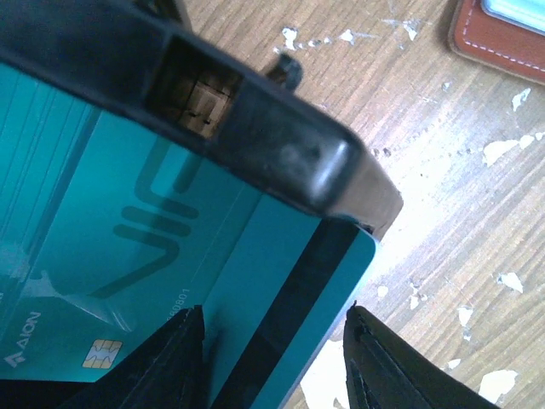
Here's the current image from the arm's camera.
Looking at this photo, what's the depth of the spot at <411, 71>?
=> 11cm.
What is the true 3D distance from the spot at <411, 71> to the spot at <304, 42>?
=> 4cm.
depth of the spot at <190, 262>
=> 11cm.
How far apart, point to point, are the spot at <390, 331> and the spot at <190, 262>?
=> 6cm.
